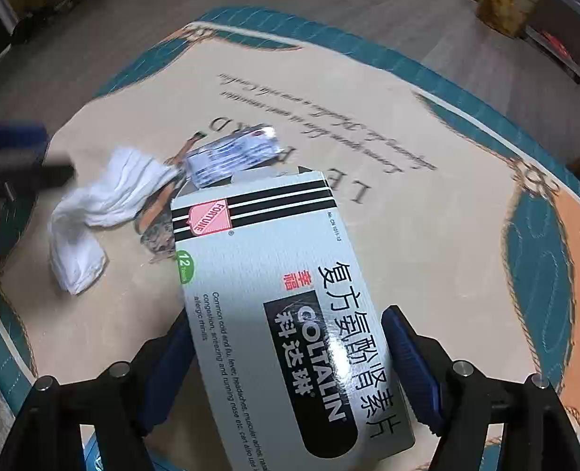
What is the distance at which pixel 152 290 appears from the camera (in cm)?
14.0

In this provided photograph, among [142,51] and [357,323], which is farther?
[142,51]

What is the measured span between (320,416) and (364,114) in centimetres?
17.3

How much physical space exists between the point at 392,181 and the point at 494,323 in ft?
0.331

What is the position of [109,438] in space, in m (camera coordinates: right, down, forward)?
(-0.041, 0.046, 0.044)

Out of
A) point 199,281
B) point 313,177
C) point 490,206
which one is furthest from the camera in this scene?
point 490,206

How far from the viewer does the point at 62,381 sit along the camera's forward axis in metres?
0.117

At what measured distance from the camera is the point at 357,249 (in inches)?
5.71

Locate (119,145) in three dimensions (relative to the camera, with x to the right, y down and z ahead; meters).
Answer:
(-0.124, -0.066, 0.177)

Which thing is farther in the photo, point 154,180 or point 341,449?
point 154,180

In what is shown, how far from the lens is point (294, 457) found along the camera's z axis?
76mm

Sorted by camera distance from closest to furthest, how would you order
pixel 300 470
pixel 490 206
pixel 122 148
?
pixel 300 470 → pixel 490 206 → pixel 122 148

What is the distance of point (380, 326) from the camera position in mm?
97

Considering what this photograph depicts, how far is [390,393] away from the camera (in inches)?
3.37

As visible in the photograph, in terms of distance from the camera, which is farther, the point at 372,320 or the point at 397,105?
the point at 397,105

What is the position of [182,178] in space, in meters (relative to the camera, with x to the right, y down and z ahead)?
(-0.064, -0.035, 0.163)

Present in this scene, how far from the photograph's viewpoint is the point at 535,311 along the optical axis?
12.3 centimetres

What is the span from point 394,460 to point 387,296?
0.086 metres

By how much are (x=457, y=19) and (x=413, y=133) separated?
0.997 metres

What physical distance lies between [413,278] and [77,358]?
0.637ft

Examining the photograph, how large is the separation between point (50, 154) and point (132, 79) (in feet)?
0.327

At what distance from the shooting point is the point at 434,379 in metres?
0.068

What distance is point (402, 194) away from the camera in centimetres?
15.5
